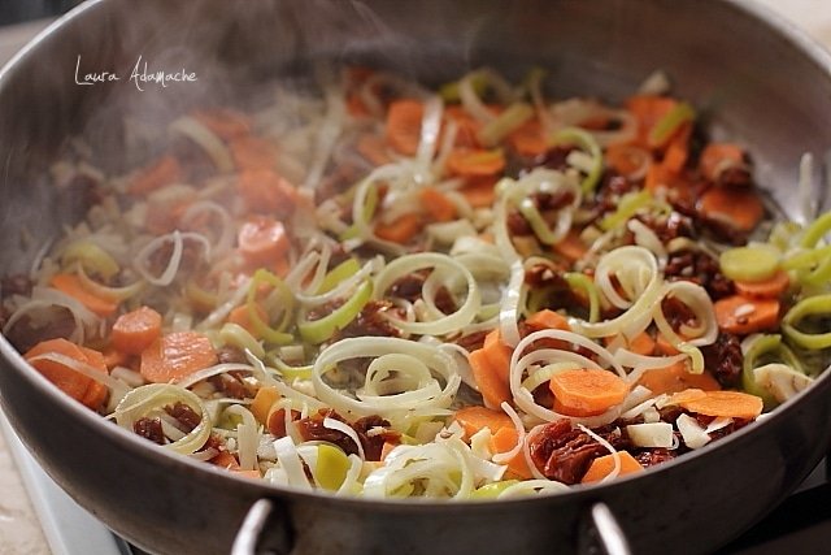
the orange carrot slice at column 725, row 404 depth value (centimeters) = 45.0
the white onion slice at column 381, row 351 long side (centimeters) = 4.1
